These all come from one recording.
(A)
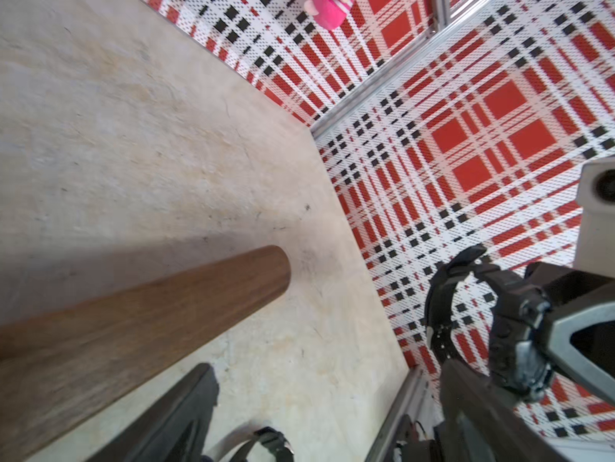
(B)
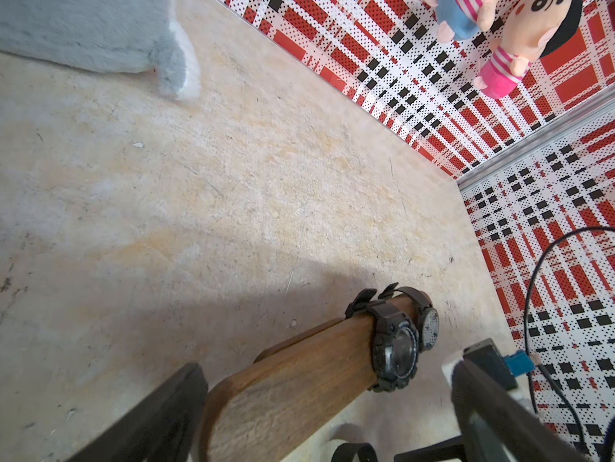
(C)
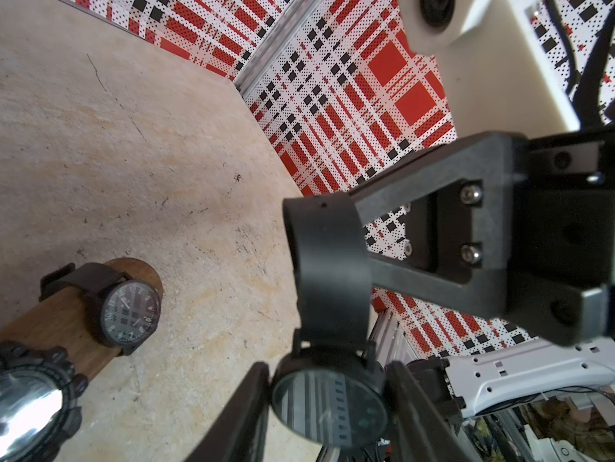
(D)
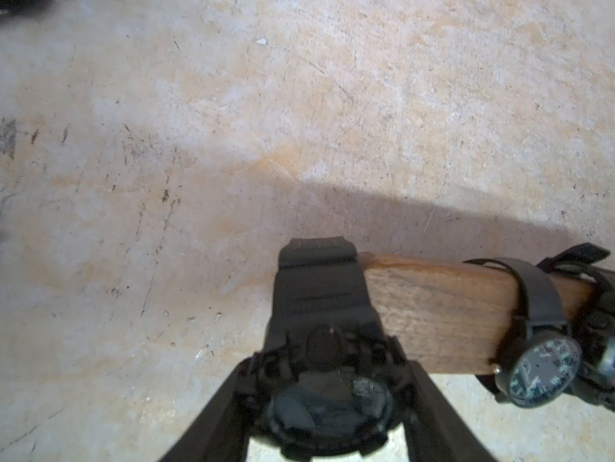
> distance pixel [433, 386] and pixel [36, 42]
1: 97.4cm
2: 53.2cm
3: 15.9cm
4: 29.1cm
4: 29.1cm
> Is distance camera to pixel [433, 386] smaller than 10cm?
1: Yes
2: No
1: Yes
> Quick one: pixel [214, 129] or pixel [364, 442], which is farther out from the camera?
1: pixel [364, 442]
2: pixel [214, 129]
2: pixel [214, 129]
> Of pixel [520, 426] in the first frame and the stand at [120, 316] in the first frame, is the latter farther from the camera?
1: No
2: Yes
2: Yes
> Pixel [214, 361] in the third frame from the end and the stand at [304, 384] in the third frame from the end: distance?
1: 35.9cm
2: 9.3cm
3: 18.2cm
2: 9.3cm
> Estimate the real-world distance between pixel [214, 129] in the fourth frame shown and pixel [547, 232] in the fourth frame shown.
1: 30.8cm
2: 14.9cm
1: 30.8cm
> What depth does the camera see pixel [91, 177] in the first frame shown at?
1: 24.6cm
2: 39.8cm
1: 24.6cm
